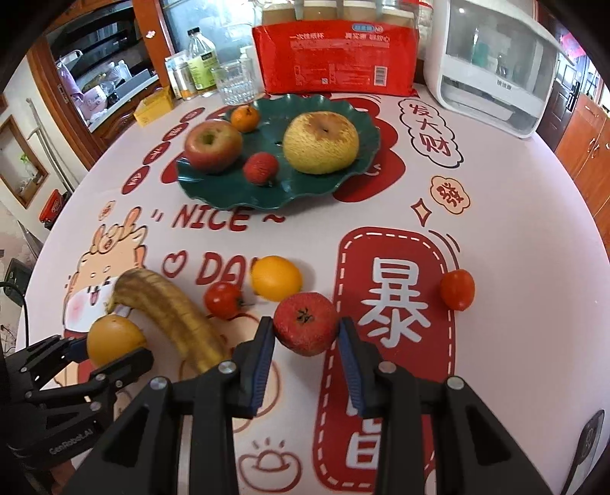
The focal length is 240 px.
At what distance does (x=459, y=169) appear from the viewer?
233mm

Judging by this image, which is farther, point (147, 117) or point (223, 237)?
point (147, 117)

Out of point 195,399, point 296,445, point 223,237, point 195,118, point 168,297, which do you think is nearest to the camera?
point 195,399

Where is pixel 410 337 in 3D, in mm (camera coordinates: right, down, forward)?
(75, 63, 144)

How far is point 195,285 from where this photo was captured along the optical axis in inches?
7.15

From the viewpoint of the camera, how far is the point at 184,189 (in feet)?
0.70

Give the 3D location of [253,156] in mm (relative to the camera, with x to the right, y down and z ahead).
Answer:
(-50, -88, 209)

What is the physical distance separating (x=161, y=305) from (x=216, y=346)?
0.05m

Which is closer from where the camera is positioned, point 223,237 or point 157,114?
point 223,237

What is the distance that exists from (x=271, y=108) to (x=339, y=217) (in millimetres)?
225

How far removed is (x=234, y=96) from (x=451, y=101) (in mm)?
417

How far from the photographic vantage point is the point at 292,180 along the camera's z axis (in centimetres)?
22.8

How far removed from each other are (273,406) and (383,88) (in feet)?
1.60

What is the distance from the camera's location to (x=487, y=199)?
205 millimetres

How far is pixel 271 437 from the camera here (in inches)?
4.57

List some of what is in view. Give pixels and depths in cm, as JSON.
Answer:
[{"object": "rough red fruit", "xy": [306, 323], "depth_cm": 10.8}, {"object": "cherry tomato", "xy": [223, 300], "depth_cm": 15.1}, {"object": "small tangerine", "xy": [245, 118], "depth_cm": 27.2}, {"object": "small yellow-orange fruit", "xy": [276, 278], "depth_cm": 15.0}]

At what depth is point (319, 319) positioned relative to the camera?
0.359ft

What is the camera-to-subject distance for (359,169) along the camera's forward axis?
8.07 inches
